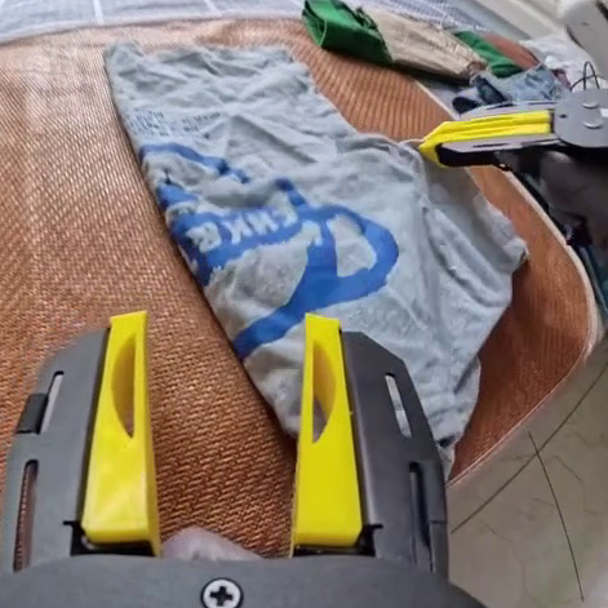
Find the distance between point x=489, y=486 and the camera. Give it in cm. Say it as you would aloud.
One hundred thirty-nine centimetres

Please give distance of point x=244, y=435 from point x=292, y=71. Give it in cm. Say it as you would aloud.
Seventy-four centimetres

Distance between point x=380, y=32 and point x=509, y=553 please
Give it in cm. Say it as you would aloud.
One hundred ninety-nine centimetres

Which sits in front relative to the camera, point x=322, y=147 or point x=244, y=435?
Point x=244, y=435

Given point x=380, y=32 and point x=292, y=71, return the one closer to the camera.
Point x=292, y=71

